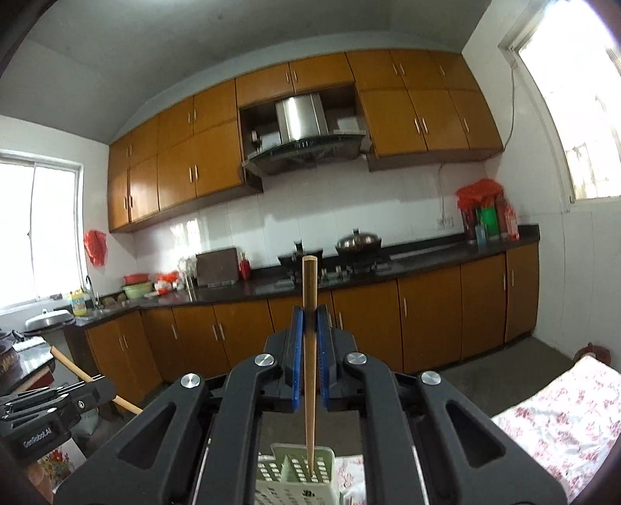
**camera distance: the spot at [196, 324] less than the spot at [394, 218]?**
Yes

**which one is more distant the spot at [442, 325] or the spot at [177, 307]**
The spot at [177, 307] is farther.

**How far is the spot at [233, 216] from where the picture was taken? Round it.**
2.0 meters, roughly.

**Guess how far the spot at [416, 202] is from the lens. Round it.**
Close to 1.8 meters.

